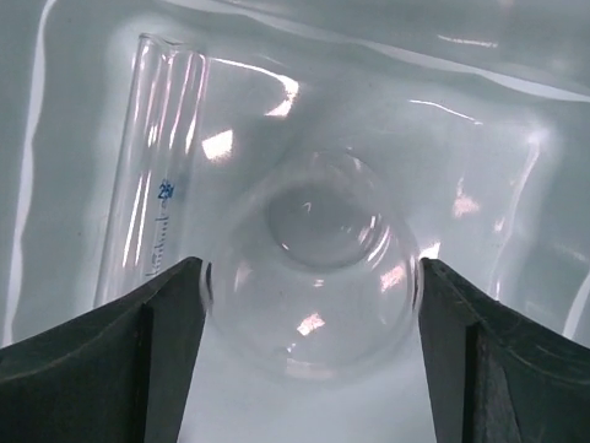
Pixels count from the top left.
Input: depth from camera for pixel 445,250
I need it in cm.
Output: Roughly 20.5 cm.
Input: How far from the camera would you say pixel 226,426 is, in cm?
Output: Roughly 23.0 cm.
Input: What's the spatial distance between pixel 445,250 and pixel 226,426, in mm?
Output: Roughly 118 mm.
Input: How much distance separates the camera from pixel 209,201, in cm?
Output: Roughly 20.5 cm.
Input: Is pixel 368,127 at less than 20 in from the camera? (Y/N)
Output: Y.
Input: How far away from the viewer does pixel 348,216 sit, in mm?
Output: Roughly 200 mm.
